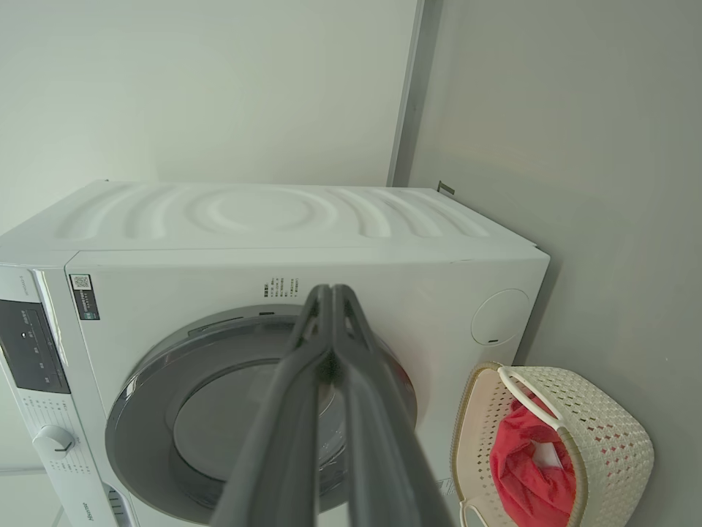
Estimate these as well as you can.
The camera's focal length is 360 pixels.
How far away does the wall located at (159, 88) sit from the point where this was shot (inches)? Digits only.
23

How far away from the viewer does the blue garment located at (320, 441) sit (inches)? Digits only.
No blue garment in this image.

